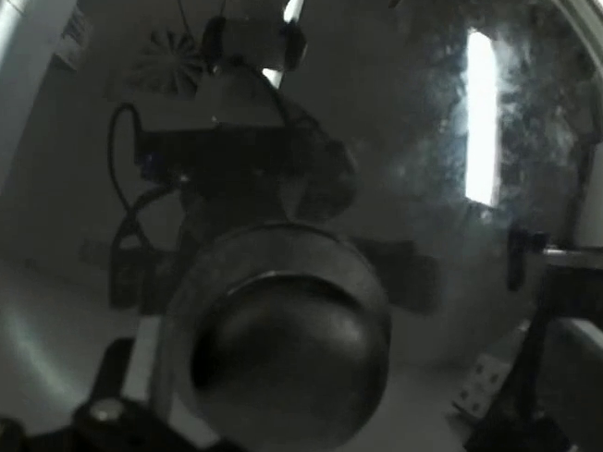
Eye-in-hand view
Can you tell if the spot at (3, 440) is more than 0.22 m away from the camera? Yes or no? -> No
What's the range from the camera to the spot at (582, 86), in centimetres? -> 19.2 cm
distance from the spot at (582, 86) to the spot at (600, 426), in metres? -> 0.093 m
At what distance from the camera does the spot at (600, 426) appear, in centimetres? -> 14.1 cm
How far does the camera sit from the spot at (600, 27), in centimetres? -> 19.2 cm
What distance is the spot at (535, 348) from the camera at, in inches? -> 7.6 in
